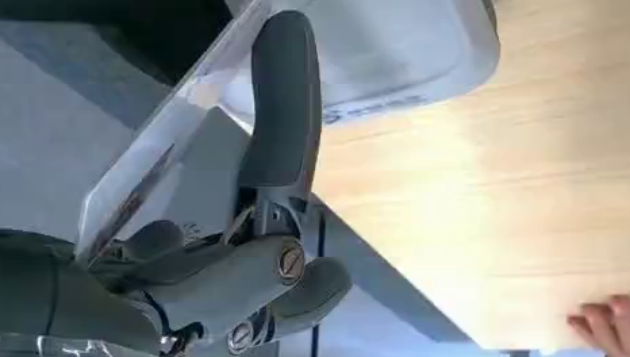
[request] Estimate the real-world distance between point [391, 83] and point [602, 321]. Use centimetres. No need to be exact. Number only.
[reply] 37
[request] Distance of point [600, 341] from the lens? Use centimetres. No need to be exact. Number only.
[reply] 48
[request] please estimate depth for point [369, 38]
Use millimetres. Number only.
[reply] 155
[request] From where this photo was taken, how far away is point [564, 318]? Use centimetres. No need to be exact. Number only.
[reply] 49
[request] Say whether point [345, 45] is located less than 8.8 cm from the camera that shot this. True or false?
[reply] False.
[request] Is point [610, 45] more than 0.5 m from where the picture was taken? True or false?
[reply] False.
